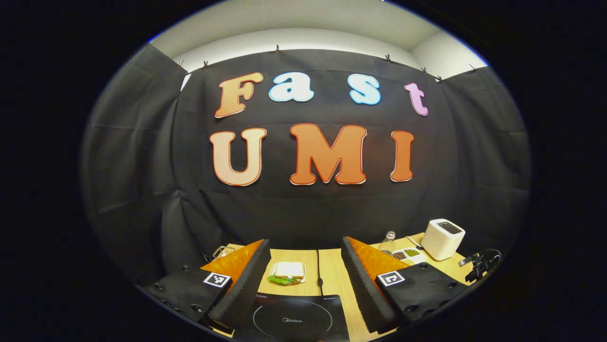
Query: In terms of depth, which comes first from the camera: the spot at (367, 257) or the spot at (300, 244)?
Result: The spot at (367, 257)
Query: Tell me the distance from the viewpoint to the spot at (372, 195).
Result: 67.5 centimeters
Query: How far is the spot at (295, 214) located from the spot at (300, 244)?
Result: 19.8 centimeters
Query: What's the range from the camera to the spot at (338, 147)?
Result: 62.5 centimeters
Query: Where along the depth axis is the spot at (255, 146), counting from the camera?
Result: 63.7 centimeters
